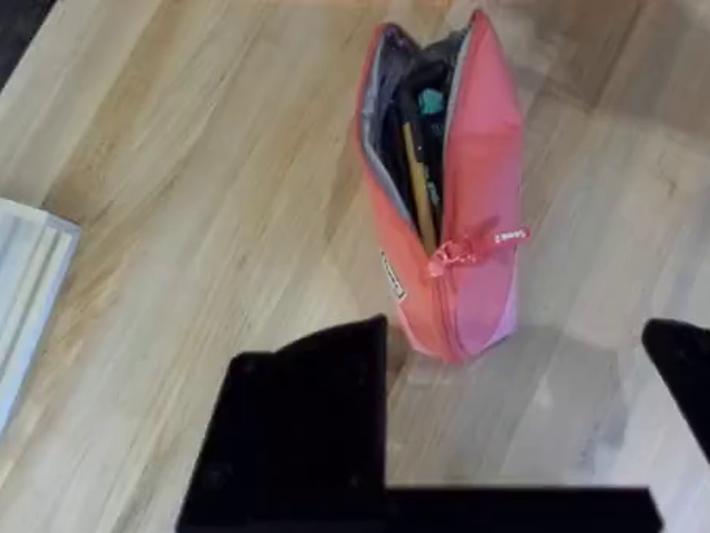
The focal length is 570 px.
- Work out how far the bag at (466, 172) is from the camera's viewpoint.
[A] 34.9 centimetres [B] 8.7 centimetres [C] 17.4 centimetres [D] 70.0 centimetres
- A
